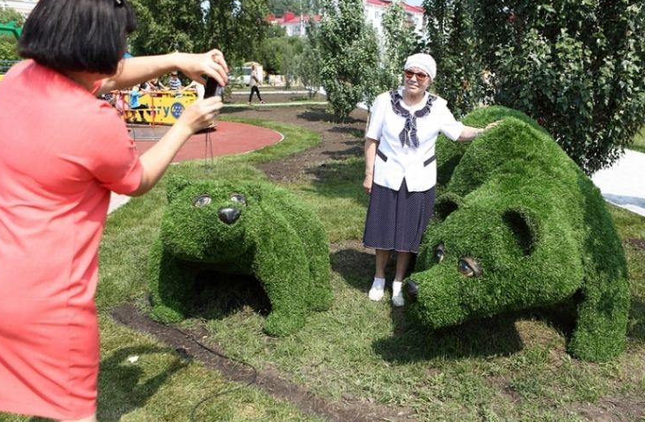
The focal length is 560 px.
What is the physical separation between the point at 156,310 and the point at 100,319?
507 mm

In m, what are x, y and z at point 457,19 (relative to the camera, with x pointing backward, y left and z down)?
(-8.42, -2.08, -2.94)

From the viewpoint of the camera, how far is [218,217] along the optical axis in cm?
363

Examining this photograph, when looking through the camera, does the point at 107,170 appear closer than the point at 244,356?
Yes

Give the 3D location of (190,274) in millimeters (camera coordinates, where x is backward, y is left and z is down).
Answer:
(-4513, 1044, 505)

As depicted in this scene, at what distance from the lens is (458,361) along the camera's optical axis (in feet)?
12.7

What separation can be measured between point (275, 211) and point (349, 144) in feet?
35.5

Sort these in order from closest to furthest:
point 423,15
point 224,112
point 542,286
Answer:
1. point 542,286
2. point 423,15
3. point 224,112

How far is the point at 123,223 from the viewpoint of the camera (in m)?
7.16

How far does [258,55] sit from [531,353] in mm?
26639

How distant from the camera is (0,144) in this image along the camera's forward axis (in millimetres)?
1835

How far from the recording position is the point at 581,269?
11.3ft

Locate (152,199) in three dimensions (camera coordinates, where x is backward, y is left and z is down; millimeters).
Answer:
(-8315, 2472, -165)

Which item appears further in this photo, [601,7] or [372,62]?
[372,62]

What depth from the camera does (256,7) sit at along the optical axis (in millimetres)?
22916

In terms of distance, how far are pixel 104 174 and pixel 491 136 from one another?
10.7 feet

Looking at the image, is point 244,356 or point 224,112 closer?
point 244,356

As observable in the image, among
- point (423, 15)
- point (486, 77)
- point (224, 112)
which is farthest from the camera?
point (224, 112)

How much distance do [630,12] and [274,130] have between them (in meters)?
13.4

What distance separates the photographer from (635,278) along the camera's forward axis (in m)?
5.24

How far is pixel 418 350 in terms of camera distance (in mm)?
4040

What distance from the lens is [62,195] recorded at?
1.88 meters

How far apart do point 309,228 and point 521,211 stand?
6.44 ft
